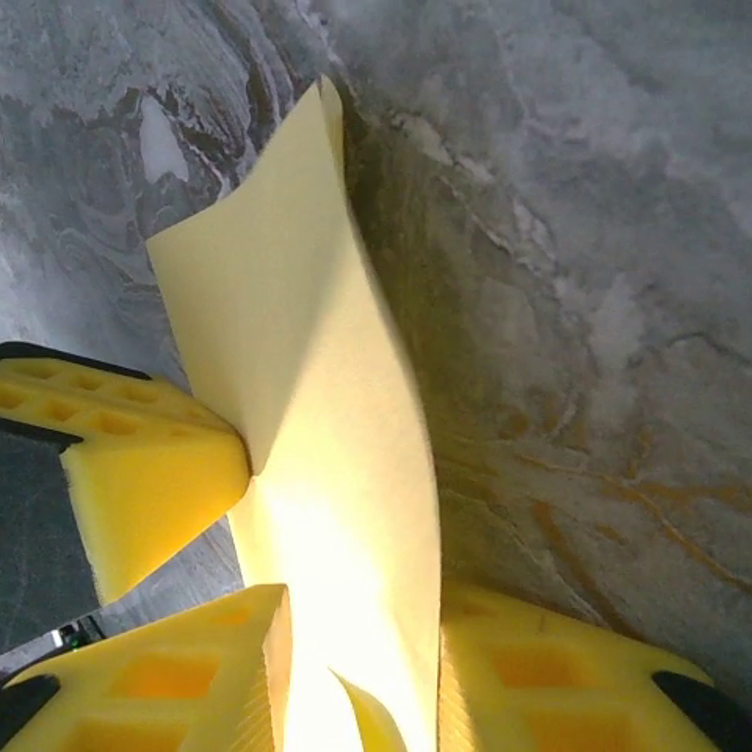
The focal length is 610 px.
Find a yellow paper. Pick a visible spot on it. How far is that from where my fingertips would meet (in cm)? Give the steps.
Where the fingertips would meet: pixel (355, 608), depth ≈ 9.3 cm
Yellow paper: pixel (278, 312), depth ≈ 10.7 cm
Ahead = object depth − fingertip depth = 10.7 − 9.3 = 1.4 cm
Right of the fingertips ≈ -1.3 cm
Down from the fingertips ≈ -4.7 cm
Straight-line distance = √(ahead² + right² + down²) = √(1.4² + (-1.3)² + (-4.7)²) = 5.1 cm
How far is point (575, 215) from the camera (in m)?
0.063
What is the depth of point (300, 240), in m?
0.096
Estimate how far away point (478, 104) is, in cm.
6.8
